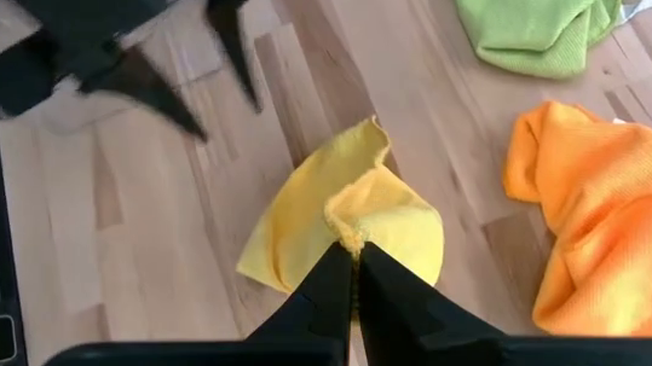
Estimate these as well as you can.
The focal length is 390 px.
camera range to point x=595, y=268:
10.5 inches
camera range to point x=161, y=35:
16.8 inches
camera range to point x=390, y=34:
14.9 inches
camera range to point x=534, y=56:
13.2 inches
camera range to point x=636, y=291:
10.5 inches
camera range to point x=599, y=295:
10.4 inches
